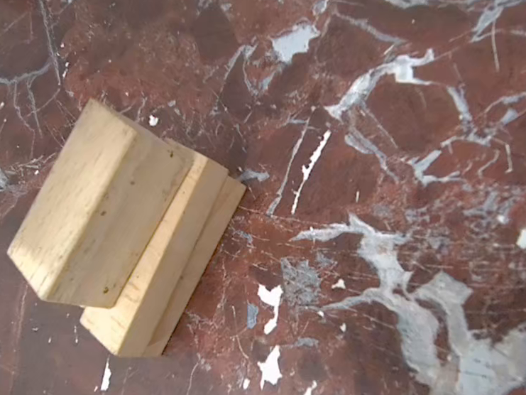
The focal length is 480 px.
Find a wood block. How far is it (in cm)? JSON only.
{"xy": [82, 236], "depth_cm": 15.4}
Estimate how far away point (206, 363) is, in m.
0.190
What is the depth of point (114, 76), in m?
0.258
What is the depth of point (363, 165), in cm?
17.6
